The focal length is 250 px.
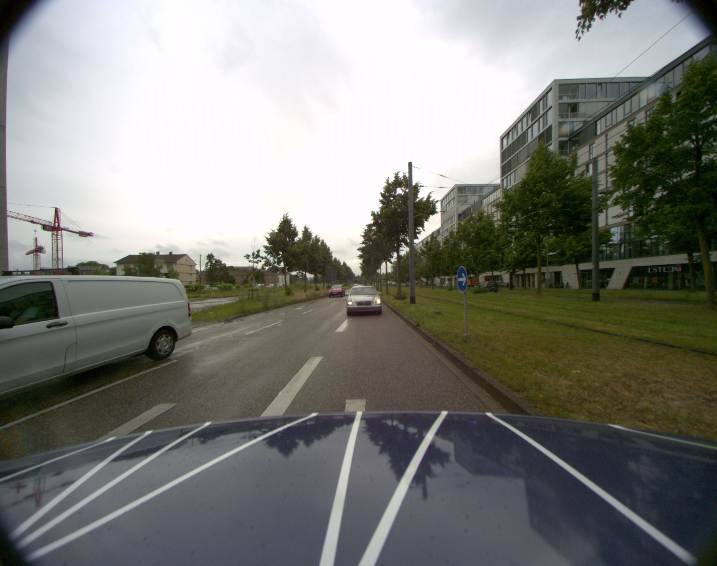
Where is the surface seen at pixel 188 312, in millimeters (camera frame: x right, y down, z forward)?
(-4408, 693, 6488)

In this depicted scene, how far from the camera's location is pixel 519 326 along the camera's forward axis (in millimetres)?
8230

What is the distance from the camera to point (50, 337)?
370 cm

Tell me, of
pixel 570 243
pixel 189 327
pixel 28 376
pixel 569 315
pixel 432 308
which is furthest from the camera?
pixel 570 243

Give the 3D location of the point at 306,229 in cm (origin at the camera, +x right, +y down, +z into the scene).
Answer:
(-859, -906, 4074)

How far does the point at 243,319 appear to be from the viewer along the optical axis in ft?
43.8

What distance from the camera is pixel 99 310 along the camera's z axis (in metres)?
4.46

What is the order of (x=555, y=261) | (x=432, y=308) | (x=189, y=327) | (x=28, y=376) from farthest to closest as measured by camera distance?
(x=555, y=261) → (x=432, y=308) → (x=189, y=327) → (x=28, y=376)

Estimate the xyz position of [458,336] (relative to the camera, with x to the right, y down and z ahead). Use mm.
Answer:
(2556, 1301, 6520)

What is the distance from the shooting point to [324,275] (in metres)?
60.7

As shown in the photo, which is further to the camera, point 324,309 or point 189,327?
point 324,309

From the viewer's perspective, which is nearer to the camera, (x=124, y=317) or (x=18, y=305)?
(x=18, y=305)

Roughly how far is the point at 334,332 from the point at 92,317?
6.01m

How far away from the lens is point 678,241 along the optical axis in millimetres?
19940

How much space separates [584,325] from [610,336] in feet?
5.06

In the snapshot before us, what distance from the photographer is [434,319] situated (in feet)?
30.7

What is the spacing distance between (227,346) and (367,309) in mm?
7014

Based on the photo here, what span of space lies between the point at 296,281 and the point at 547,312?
234 feet

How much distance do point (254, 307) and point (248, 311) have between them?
1.50m

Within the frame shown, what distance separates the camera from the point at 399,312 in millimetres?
11682

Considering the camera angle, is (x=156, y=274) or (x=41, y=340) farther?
(x=156, y=274)

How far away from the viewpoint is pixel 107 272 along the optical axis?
111 feet

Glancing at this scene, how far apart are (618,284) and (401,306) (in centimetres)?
4388
